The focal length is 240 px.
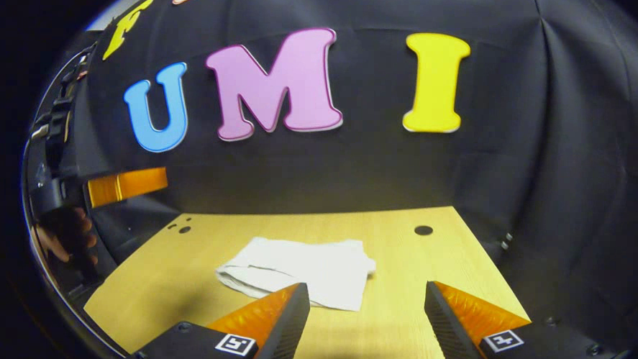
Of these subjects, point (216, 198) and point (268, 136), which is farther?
point (216, 198)

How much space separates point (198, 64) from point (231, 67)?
4.57 inches

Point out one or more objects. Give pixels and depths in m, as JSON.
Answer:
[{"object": "light wooden tabletop", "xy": [362, 357], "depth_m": 0.256}]

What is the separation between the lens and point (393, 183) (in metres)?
0.653

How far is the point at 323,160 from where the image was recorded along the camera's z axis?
637 mm

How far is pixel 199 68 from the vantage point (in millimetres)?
498

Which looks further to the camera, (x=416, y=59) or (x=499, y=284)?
(x=416, y=59)

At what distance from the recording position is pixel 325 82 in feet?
1.657

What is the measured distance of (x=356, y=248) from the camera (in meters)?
0.544

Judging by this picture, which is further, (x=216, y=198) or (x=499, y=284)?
(x=216, y=198)

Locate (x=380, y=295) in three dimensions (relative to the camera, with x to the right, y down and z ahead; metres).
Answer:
(0.111, 0.260, 0.389)

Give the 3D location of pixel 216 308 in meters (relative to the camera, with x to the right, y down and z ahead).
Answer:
(-0.248, 0.314, 0.398)

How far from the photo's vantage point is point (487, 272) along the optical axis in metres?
0.363

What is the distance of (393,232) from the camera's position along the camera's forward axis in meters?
0.601

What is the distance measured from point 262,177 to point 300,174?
0.121 m

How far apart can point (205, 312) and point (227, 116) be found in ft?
1.809

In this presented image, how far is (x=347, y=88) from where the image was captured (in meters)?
0.509

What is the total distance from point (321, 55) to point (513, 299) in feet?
2.393
